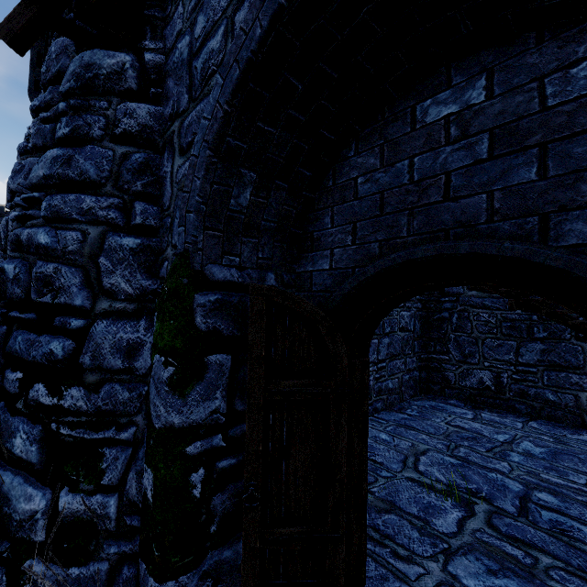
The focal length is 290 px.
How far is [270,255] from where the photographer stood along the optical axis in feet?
8.74

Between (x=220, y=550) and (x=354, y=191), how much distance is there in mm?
3075

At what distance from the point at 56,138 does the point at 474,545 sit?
244 inches

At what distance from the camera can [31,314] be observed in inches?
110

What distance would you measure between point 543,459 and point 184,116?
7233 mm

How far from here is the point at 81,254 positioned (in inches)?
110

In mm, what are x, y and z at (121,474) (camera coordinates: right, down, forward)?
(-1448, 1525, 2471)

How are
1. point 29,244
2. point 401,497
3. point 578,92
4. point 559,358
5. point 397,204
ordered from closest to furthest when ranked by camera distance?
point 578,92 → point 397,204 → point 29,244 → point 401,497 → point 559,358

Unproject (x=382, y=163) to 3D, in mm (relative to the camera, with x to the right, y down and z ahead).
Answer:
(689, -1000, 2262)

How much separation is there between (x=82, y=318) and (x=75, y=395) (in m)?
0.68

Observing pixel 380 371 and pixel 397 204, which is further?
pixel 380 371

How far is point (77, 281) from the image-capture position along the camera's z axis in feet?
9.00

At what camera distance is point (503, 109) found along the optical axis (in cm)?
170

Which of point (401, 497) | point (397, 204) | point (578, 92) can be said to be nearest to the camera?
point (578, 92)

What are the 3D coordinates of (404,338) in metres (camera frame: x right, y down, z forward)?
(2.97, 1.22, 7.90)

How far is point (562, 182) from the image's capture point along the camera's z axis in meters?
1.50

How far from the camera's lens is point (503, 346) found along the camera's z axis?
292 inches

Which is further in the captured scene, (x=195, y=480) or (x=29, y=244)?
(x=29, y=244)

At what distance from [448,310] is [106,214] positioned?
333 inches

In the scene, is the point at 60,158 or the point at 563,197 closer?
the point at 563,197

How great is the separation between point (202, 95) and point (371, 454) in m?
5.49

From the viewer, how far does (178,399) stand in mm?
2117

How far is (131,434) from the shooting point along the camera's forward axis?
2.52 metres
